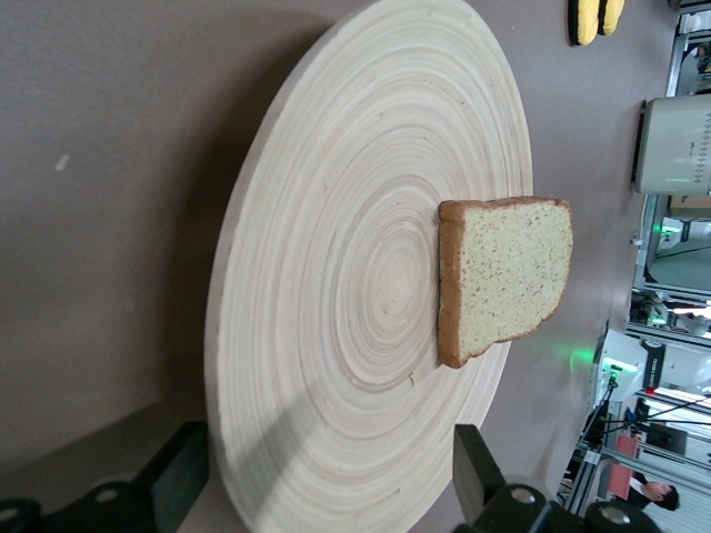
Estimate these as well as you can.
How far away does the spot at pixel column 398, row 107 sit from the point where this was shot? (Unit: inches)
I'd estimate 8.2 inches.
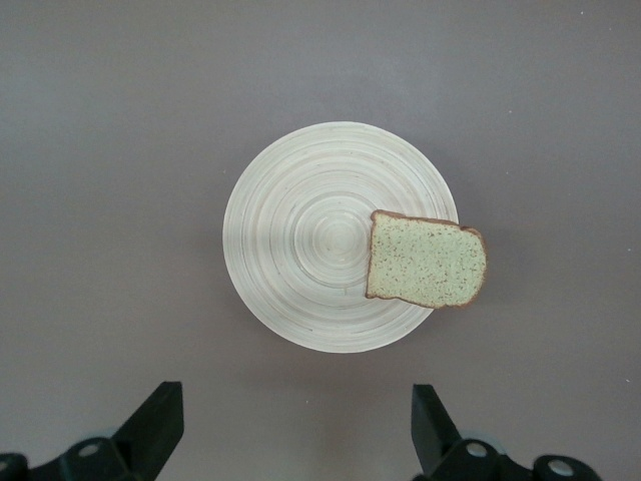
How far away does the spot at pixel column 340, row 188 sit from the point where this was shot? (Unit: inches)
I'd estimate 19.6 inches.
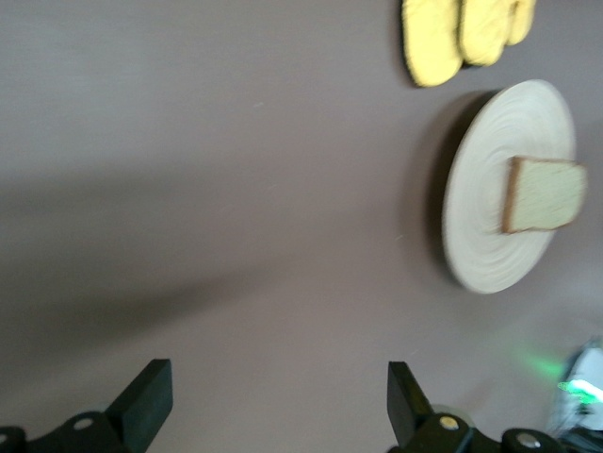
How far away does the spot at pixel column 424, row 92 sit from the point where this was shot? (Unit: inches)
I'd estimate 16.7 inches.
